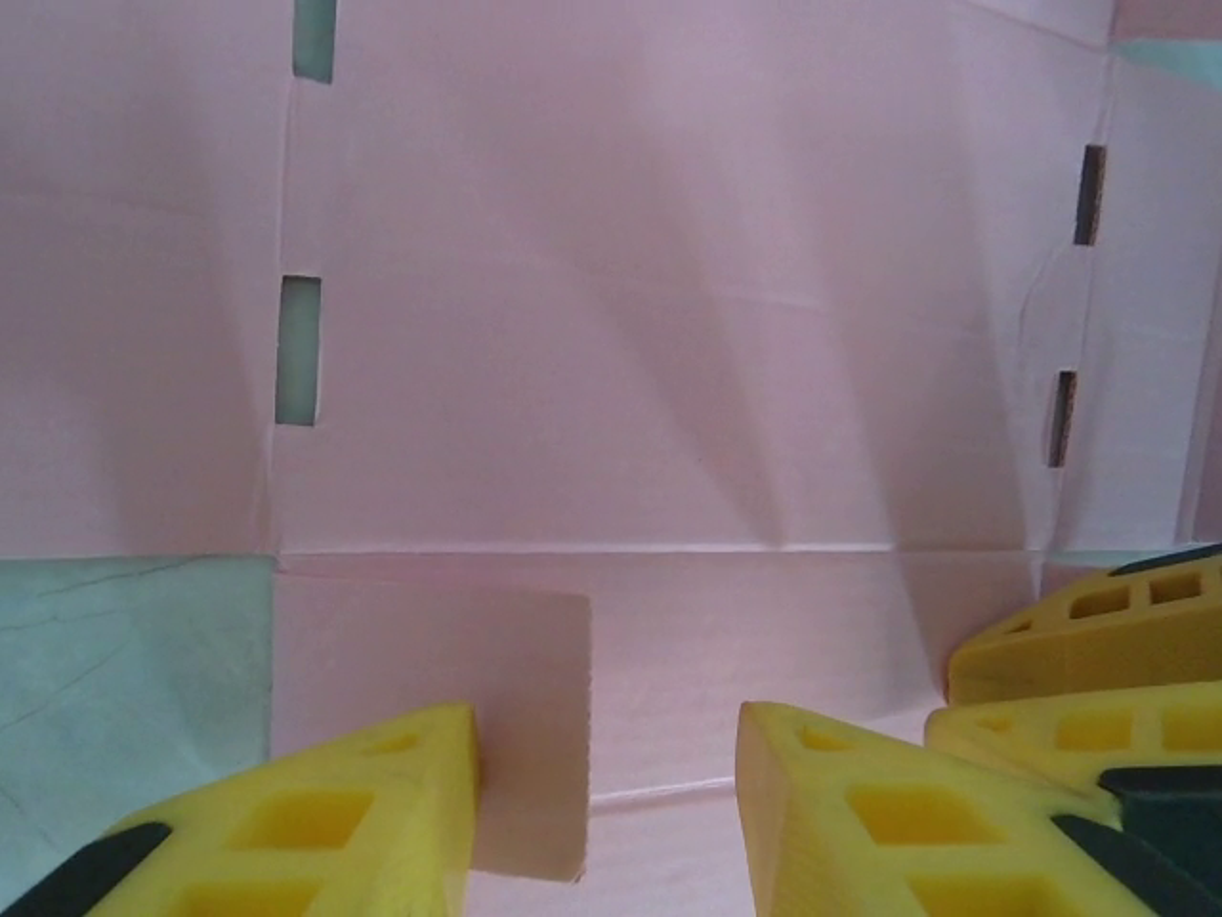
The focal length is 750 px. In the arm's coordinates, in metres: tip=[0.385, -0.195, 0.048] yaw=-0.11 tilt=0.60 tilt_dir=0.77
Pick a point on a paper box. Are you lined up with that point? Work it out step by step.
Paper box: at (669, 383)
Where the gripper would land if lowered vertically: (583, 725)
Gap right in the image: about 0.022 m
Gap up in the image: about 0.048 m
Image right, in the arm's axes = (cos(yaw), sin(yaw)) = (cos(-0.11), sin(-0.11)) = (0.994, -0.110)
Image up, in the arm's axes = (-sin(yaw), cos(yaw)) = (0.110, 0.994)
Move = gap right * image right + gap up * image up = 0.022 * (0.994, -0.110) + 0.048 * (0.110, 0.994) = (0.027, 0.045) m
Target = tip + move = (0.385, -0.195) + (0.027, 0.045) = (0.412, -0.150) m
Length of the move = sqrt(0.027^2 + 0.045^2) = 0.052 m
Lined up (within 0.02 m)? 0.052 >= 0.02, so no
